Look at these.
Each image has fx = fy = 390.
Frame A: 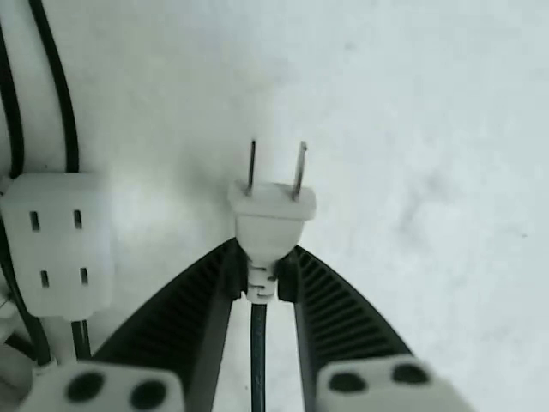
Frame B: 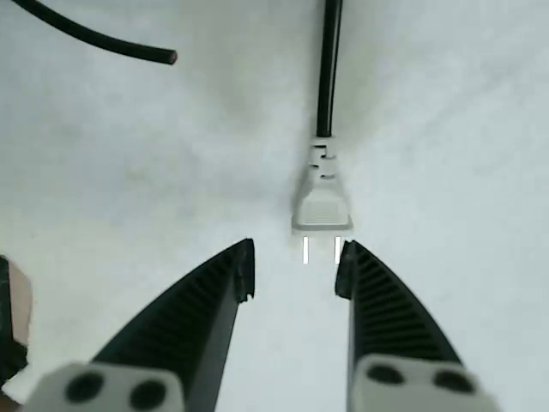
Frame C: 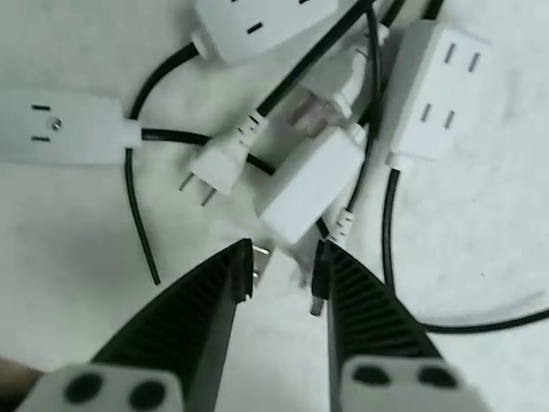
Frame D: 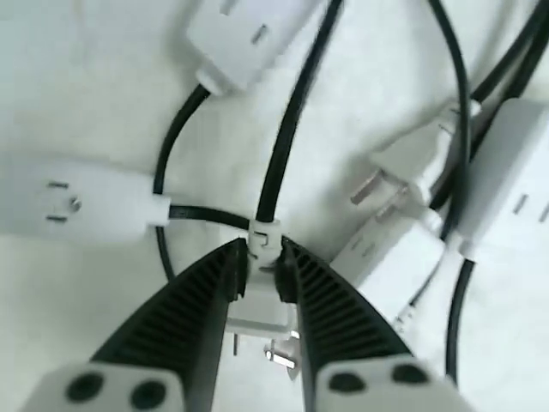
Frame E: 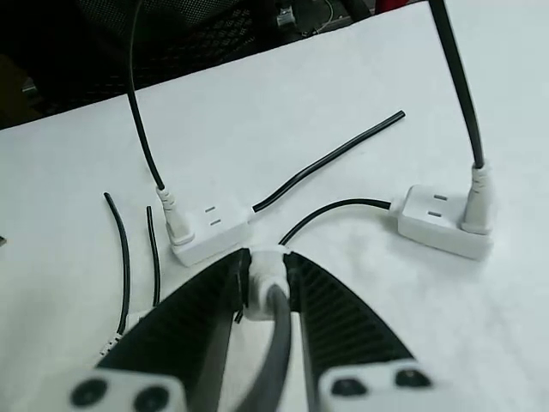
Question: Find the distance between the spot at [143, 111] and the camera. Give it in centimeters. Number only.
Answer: 36.4

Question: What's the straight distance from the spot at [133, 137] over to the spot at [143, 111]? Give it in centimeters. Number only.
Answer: 3.6

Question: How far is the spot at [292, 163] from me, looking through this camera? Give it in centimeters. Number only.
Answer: 28.2

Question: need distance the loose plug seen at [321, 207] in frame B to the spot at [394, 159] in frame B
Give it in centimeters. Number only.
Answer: 3.3

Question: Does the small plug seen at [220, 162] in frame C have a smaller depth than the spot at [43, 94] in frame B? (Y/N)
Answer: N

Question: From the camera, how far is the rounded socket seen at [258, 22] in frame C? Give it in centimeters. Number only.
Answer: 14.3

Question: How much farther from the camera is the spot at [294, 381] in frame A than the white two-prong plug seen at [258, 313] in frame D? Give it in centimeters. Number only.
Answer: 4.6

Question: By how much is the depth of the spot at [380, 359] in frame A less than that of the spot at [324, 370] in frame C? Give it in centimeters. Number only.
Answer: 14.7

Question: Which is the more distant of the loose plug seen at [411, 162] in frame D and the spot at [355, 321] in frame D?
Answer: loose plug seen at [411, 162] in frame D

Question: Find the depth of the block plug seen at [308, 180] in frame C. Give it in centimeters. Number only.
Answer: 15.3

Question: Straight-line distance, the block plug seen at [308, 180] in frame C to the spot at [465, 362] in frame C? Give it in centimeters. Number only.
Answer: 15.4

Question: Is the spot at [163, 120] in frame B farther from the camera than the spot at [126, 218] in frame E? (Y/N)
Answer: N

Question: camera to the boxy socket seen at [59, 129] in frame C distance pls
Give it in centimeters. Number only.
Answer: 16.4

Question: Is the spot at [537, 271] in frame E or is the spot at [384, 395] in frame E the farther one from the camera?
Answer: spot at [537, 271] in frame E

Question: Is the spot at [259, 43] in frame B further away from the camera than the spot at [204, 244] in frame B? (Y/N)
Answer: N

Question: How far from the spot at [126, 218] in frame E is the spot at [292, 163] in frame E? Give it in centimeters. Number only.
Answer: 12.9

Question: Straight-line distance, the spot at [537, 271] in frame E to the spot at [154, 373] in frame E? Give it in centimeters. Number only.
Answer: 20.2

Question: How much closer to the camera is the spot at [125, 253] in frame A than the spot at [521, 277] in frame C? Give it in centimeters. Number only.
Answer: 4.5

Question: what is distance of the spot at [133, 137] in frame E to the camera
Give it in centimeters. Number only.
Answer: 34.2

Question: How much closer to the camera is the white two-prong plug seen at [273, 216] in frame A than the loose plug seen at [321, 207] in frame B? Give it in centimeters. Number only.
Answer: 3.7

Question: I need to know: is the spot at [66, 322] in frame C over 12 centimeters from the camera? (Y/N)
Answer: Y

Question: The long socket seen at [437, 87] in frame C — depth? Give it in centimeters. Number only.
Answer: 14.5

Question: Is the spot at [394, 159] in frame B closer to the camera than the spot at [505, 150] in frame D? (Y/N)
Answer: N

